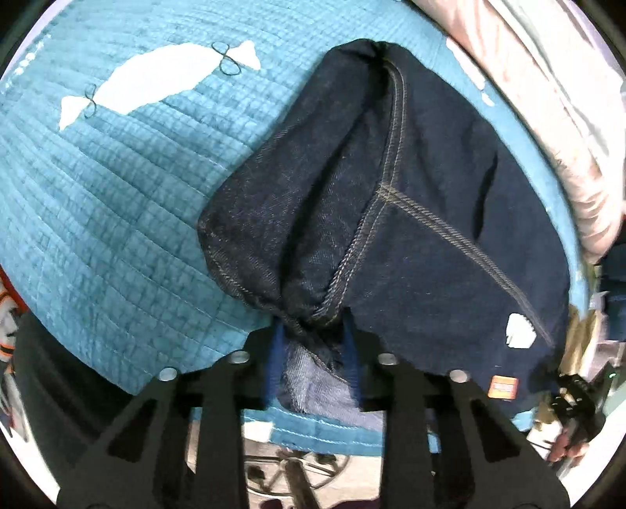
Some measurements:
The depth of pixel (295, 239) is 13 centimetres.
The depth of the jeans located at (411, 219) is 14 centimetres.
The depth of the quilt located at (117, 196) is 10 centimetres.
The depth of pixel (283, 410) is 12 centimetres.
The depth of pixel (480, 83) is 22 centimetres.
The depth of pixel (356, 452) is 14 centimetres.
